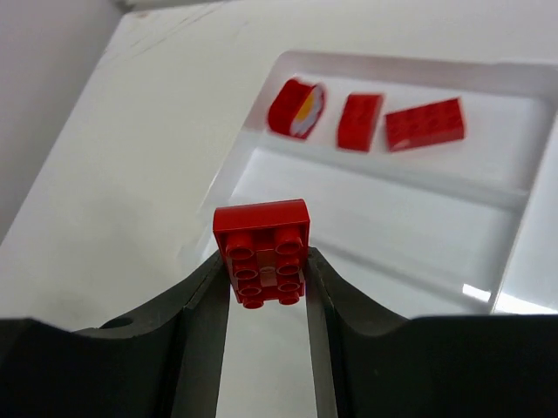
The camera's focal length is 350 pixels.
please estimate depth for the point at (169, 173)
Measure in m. 0.435 meters, roughly.
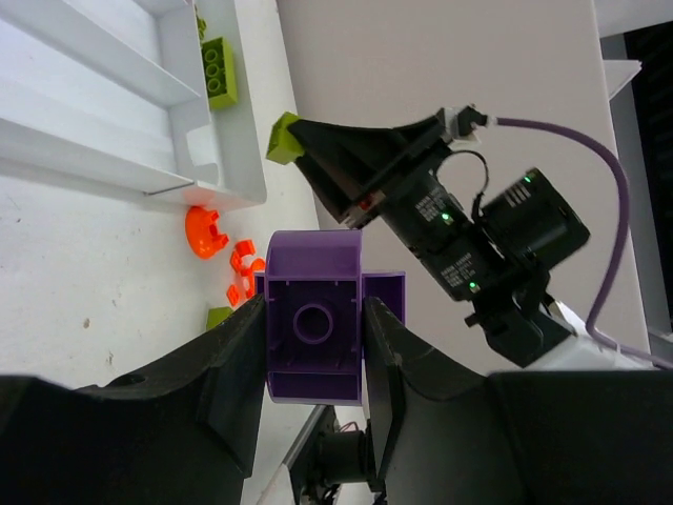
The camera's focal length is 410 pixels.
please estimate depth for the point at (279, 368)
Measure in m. 0.138 meters, roughly.
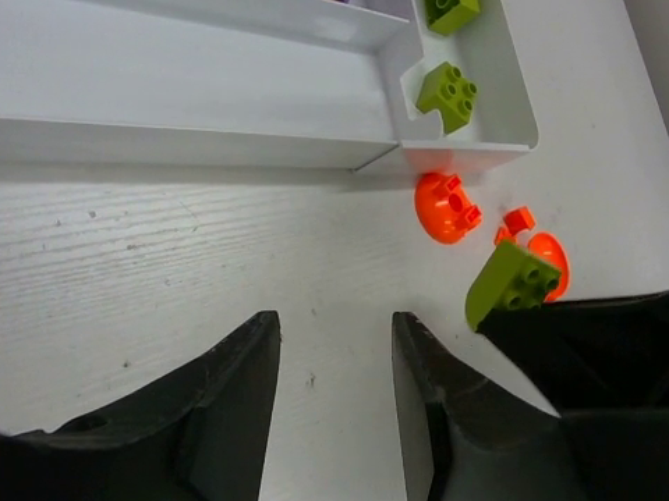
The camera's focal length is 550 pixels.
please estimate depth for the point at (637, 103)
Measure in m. 0.587 meters, roughly.
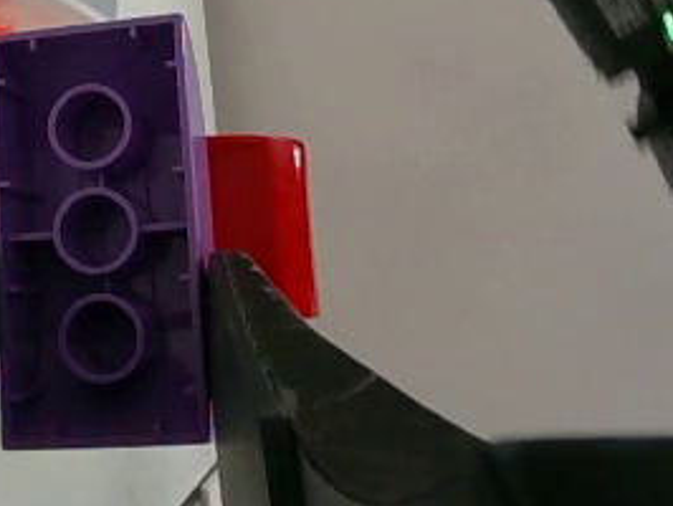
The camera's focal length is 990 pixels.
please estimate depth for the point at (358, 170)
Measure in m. 0.842 meters, roughly.
